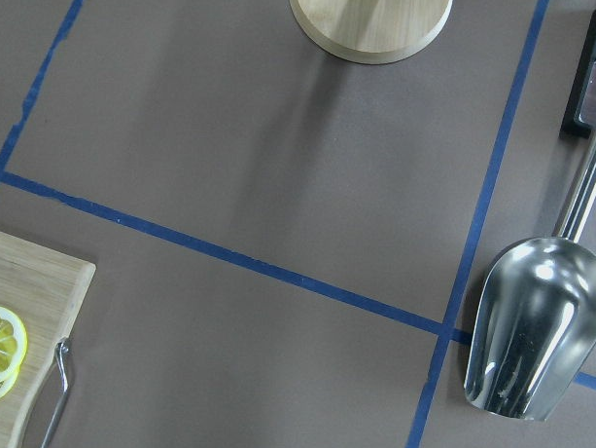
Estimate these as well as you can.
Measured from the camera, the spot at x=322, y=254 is 37.9 cm away.
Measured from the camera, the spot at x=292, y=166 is 38.9 cm away.
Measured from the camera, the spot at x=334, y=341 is 36.9 cm away.
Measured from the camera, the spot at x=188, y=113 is 39.3 cm away.
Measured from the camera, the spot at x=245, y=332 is 36.8 cm away.
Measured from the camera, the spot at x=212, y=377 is 36.3 cm away.
